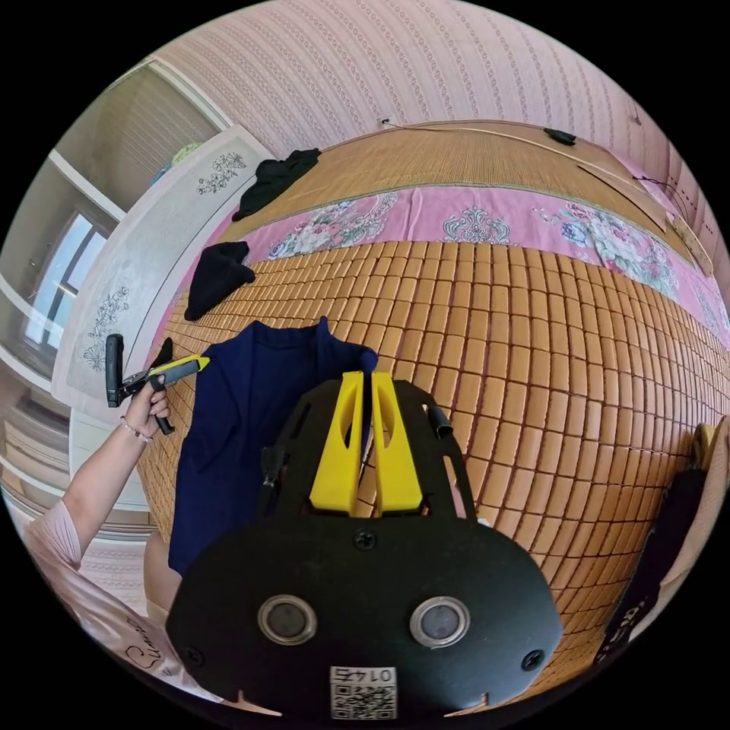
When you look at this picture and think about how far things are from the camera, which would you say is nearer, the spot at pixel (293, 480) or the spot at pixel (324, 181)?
the spot at pixel (293, 480)
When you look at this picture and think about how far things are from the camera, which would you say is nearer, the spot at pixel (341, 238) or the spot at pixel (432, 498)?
the spot at pixel (432, 498)
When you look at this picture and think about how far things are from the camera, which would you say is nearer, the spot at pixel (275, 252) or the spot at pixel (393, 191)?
the spot at pixel (393, 191)
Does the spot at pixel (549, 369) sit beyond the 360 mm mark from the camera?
no
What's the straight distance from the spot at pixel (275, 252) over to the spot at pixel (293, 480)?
551 mm
